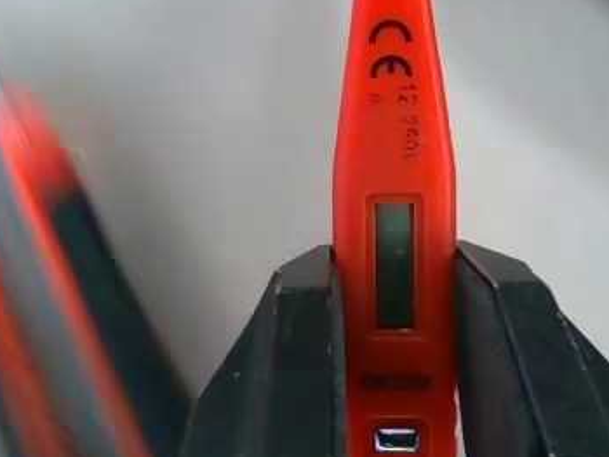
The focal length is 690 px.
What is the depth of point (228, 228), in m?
0.130
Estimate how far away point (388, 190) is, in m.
0.088
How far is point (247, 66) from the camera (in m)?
0.136
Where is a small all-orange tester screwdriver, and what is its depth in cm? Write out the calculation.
Location: (387, 127)
Edge pixels: (332, 214), (454, 213)
Apparent size = √((454 − 332)² + (214 − 213)²) = 122 px
Actual size ≈ 1.6 cm
Depth = focal length × actual size ÷ apparent size = 690 × 1.6 ÷ 122 = 9.0 cm
